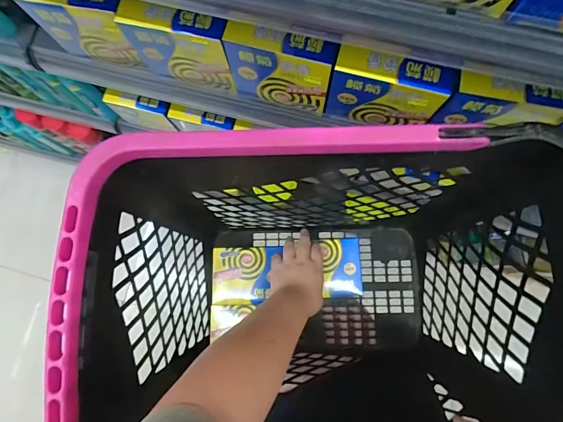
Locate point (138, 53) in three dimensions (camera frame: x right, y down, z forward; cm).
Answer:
(-19.8, -21.8, 48.9)

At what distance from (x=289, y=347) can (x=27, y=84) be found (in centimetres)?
80.3

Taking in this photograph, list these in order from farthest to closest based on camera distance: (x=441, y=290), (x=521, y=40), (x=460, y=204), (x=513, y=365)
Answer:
(x=441, y=290) > (x=460, y=204) > (x=513, y=365) > (x=521, y=40)

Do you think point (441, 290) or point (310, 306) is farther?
point (441, 290)

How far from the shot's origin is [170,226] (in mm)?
676

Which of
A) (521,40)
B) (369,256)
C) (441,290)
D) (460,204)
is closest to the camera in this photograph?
(521,40)

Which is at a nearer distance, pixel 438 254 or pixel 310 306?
pixel 310 306

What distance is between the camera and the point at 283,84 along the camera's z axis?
47.2 cm

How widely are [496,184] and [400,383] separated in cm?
46.1

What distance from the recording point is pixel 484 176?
1.653 feet

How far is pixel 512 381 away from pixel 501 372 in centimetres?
2.1

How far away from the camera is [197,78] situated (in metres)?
0.523

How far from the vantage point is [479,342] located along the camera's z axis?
21.53 inches

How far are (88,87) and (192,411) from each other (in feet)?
2.259

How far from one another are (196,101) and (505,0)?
18.21 inches

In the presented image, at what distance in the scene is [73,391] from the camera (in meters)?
0.349

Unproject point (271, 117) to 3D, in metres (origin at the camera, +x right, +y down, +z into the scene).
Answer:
(-0.015, -0.148, 0.560)

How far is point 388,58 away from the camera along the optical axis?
1.299 feet

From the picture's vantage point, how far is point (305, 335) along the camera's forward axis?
76.8cm

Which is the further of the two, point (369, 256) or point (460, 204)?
point (369, 256)

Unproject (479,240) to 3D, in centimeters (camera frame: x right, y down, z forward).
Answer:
(30.4, 4.5, 53.9)

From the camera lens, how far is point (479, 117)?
1.369ft

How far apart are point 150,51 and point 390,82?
1.044 feet
